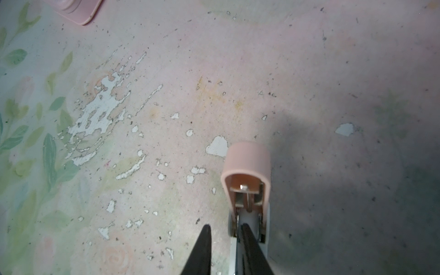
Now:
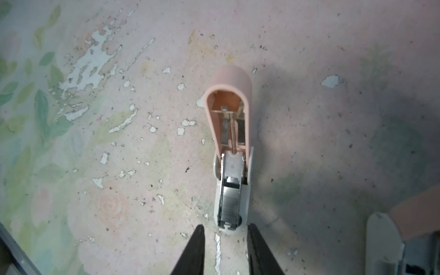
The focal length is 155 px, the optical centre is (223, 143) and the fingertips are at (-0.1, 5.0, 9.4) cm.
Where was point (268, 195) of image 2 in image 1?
[286, 253]
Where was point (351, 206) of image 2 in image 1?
[381, 268]
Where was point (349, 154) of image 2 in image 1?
[373, 208]
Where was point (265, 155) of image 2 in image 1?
[280, 208]
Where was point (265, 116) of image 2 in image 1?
[278, 165]
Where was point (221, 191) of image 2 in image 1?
[237, 249]
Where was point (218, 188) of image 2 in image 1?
[232, 245]
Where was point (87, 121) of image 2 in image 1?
[94, 167]
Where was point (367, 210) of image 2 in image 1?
[400, 272]
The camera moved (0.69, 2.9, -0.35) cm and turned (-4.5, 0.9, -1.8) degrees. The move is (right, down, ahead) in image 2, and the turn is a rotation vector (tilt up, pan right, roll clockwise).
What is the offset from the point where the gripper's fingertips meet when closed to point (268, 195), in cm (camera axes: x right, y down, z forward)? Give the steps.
In image 1: (286, 253)
Lens distortion: small
Without the rotation = (286, 253) rotated by (4.5, -0.9, 1.8) degrees = (277, 237)
Parallax in y = 237 - 195 = 42 px
Pixels from centre = 237 - 143 = 94 px
Depth = (focal length × move down - pixels from centre × move ahead) / parallax = (155 × 2.9 - 94 × (-0.35)) / 42 = (449.5 - (-32.9)) / 42 = 482.4 / 42 = 11.5 cm
Right of the camera ≈ 3.3 cm
Down from the camera ≈ 3.6 cm
Offset = (right, down, depth) - fingertips = (3.3, 3.6, 11.5) - (-0.1, 5.0, 9.4) = (3.4, -1.4, 2.1) cm
Would the fingertips close on that exact spot? no
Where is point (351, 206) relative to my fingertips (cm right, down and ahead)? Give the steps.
In image 1: (381, 268)
Lens distortion: small
Without the rotation = (381, 268) rotated by (4.5, -0.9, 1.8) degrees = (364, 252)
Parallax in y = 252 - 206 = 46 px
Pixels from centre = 252 - 143 = 109 px
Depth = (focal length × move down - pixels from centre × move ahead) / parallax = (155 × 2.9 - 109 × (-0.35)) / 46 = (449.5 - (-38.15)) / 46 = 487.65 / 46 = 10.6 cm
Right of the camera ≈ 8.8 cm
Down from the camera ≈ 4.0 cm
Offset = (right, down, depth) - fingertips = (8.8, 4.0, 10.6) - (-0.1, 5.0, 9.4) = (8.9, -1.0, 1.2) cm
Would the fingertips close on that exact spot? no
